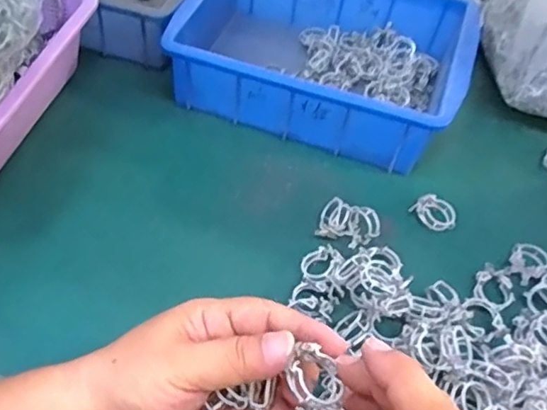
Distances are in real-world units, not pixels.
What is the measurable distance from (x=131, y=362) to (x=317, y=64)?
0.363 meters

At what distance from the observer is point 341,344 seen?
0.260 meters

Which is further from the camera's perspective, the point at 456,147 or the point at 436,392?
the point at 456,147

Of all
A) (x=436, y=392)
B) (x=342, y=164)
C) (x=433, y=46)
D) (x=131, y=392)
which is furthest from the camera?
(x=433, y=46)

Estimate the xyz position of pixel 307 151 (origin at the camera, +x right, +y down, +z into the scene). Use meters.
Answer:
(0.028, -0.047, 0.481)

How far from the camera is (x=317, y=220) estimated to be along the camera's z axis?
16.96 inches

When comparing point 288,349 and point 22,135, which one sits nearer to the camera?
point 288,349

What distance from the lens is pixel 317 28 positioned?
55.5 centimetres

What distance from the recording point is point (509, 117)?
1.747 ft

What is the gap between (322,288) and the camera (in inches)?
15.30

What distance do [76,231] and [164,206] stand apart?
0.074 m

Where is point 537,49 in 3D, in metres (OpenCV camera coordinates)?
(0.221, -0.131, 0.490)

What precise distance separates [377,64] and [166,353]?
370 millimetres

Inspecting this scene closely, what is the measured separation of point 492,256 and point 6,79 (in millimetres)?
382

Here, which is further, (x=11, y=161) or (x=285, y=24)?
(x=285, y=24)

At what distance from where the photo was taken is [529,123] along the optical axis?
530 millimetres

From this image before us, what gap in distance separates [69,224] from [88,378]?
0.638 ft

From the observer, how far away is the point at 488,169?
491mm

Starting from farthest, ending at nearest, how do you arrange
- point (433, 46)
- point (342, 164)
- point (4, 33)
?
1. point (433, 46)
2. point (342, 164)
3. point (4, 33)

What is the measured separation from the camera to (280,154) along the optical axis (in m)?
0.479

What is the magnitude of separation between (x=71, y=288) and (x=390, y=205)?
0.855 ft

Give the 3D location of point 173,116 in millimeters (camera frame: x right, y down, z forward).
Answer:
(-93, -83, 495)

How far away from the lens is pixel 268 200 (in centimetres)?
44.9
